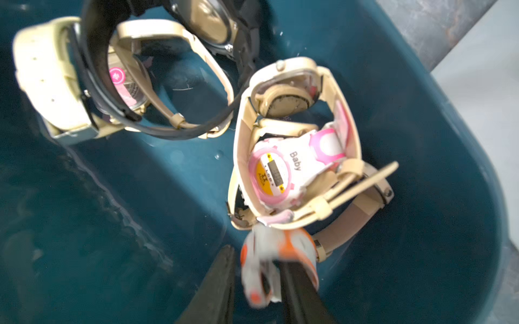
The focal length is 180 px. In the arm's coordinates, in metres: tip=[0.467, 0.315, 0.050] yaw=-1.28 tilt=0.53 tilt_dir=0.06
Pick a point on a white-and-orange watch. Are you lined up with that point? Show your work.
White-and-orange watch: pixel (295, 243)
Going straight down, the gripper lands at: (250, 238)
Error right in the image ≈ 0.013 m
Error up in the image ≈ 0.016 m (as if seen from straight overhead; perspective puts the point's pixel below the landing spot)
Image right, in the arm's axes = (cos(yaw), sin(yaw)) = (cos(-1.28), sin(-1.28)) = (0.287, -0.958)
Image up, in the arm's axes = (-sin(yaw), cos(yaw)) = (0.958, 0.287)
Move = error right × image right + error up × image up = 0.013 × (0.287, -0.958) + 0.016 × (0.958, 0.287) = (0.019, -0.008) m
Target = tip + move = (0.467, 0.315) + (0.019, -0.008) = (0.486, 0.307) m
Distance to move = √(0.019² + (-0.008)²) = 0.021 m
Lined up (within 0.02 m)? 0.021 ≥ 0.02, so no
